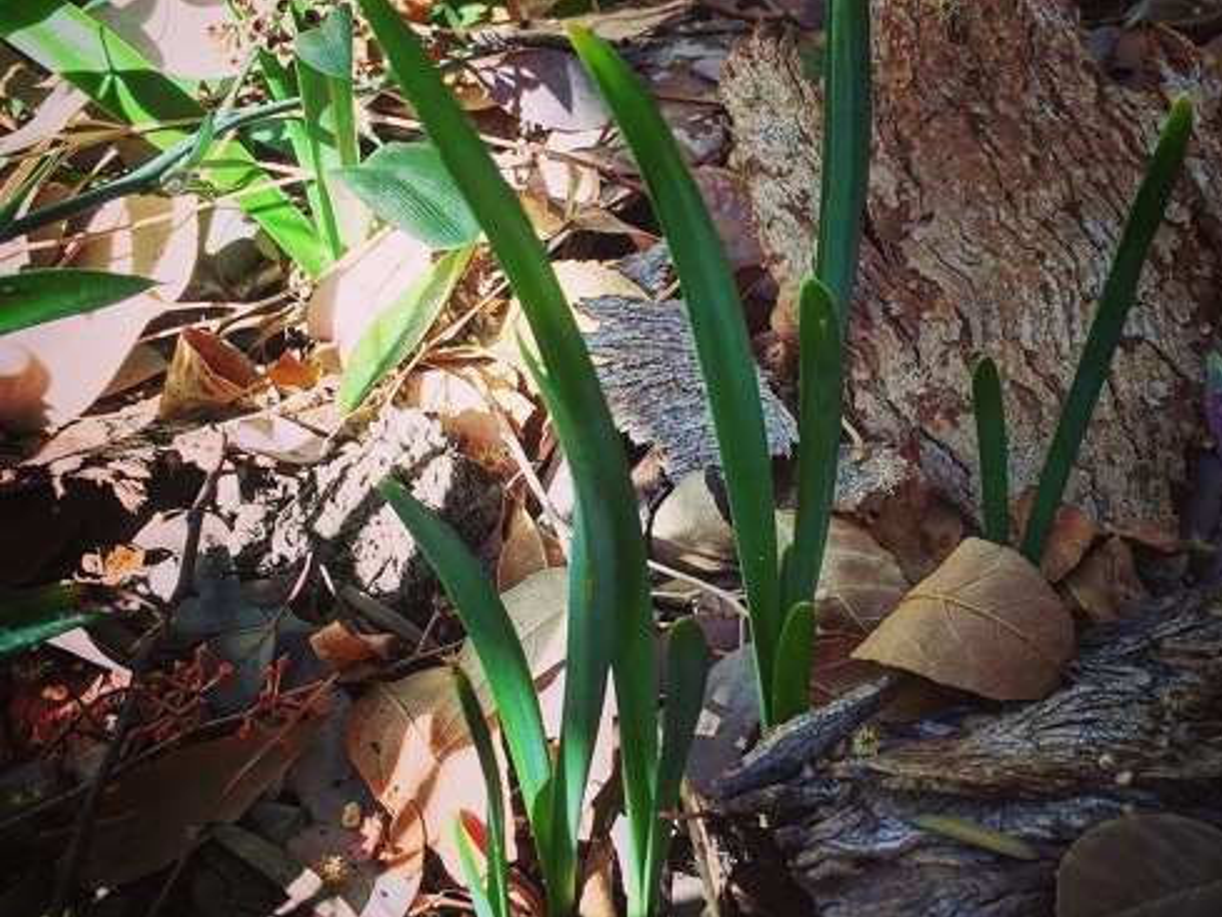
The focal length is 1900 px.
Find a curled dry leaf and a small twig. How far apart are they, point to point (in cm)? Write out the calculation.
Curled dry leaf: pixel (186, 800), depth ~ 41.6 cm
Small twig: pixel (131, 705), depth ~ 40.3 cm
Difference across the image ~ 2.4 cm
Depth difference = 41.6 - 40.3 = 1.3 cm
Straight-line distance = sqrt(difference across the image**2 + depth difference**2) = sqrt(2.4**2 + 1.3**2) = 2.7 cm
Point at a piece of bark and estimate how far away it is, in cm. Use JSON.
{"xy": [1030, 228], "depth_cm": 49.0}
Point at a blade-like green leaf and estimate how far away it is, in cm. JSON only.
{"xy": [571, 406], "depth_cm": 33.0}
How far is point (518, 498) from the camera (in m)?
0.48
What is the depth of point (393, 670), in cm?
44.1
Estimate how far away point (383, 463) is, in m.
0.47
